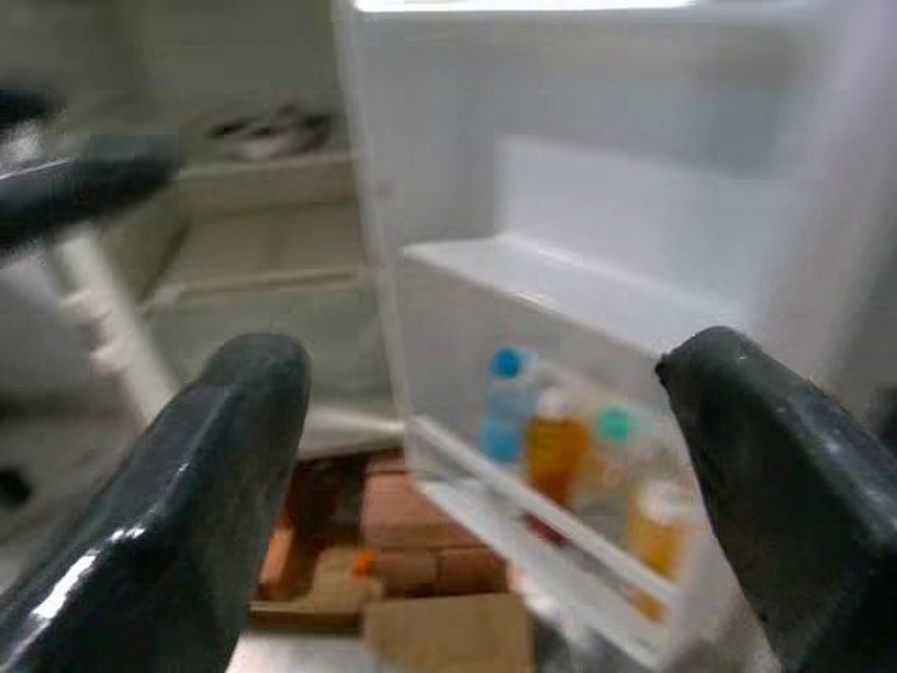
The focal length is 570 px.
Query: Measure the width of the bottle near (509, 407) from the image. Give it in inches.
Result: 1.8 in
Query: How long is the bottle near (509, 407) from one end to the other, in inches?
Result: 4.7 in
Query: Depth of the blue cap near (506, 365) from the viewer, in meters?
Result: 0.558 m
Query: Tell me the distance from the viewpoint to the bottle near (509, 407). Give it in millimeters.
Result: 559 mm
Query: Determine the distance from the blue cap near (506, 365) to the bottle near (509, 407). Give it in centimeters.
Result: 4.2 cm
